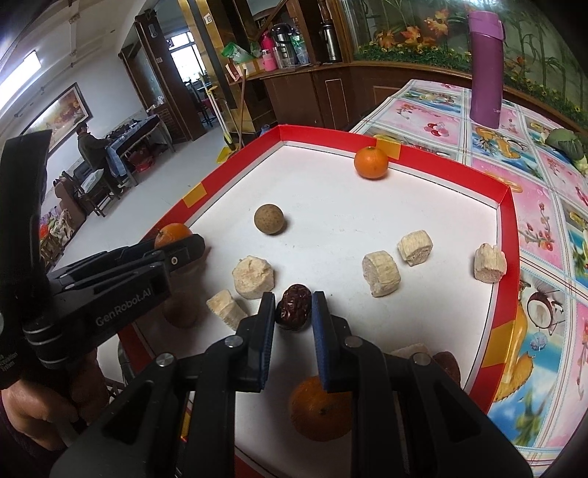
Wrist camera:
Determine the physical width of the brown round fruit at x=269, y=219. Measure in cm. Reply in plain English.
To fit around the brown round fruit at x=269, y=219, the fingers should spread 2 centimetres.
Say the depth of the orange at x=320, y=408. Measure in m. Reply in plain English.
Measured from the camera, the orange at x=320, y=408 is 0.07 metres away.
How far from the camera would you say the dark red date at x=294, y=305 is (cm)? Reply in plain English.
From where the picture was taken, the dark red date at x=294, y=305 is about 12 centimetres away.
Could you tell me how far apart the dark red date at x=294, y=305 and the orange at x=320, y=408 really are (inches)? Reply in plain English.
The distance of the dark red date at x=294, y=305 from the orange at x=320, y=408 is about 2 inches.
